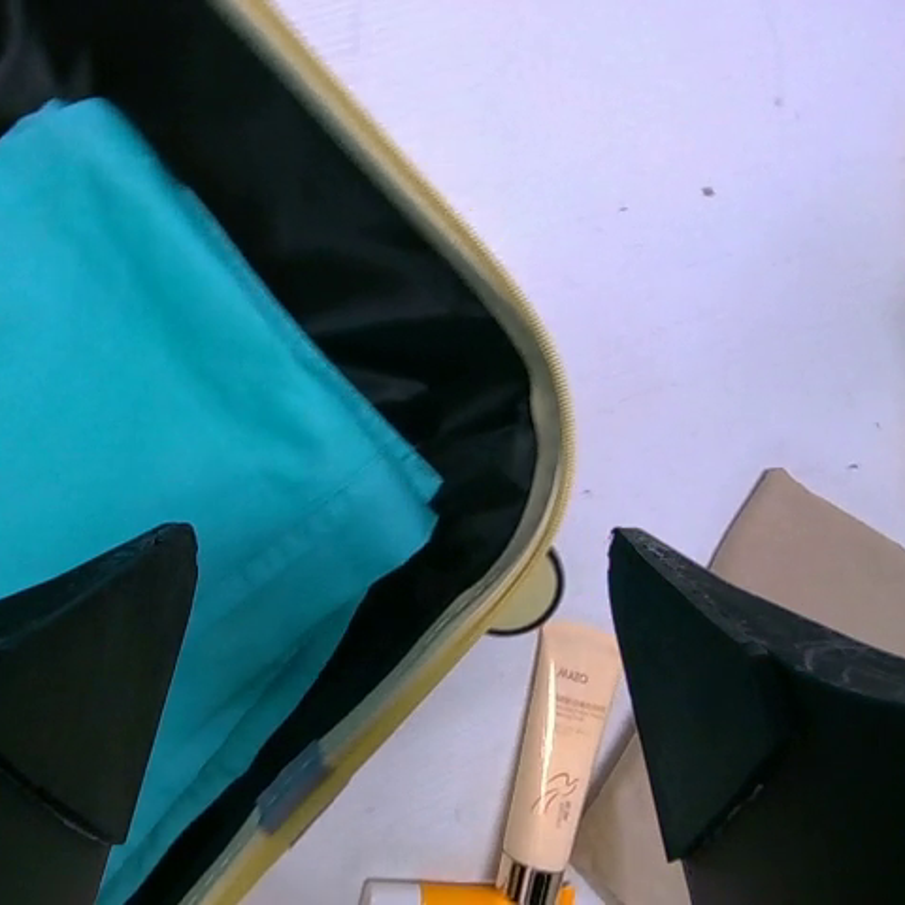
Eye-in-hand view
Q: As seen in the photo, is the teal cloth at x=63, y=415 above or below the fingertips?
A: above
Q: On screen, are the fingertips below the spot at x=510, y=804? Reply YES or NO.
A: NO
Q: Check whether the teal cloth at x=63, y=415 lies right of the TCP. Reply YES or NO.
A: NO
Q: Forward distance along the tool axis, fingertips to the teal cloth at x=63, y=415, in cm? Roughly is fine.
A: ~11 centimeters
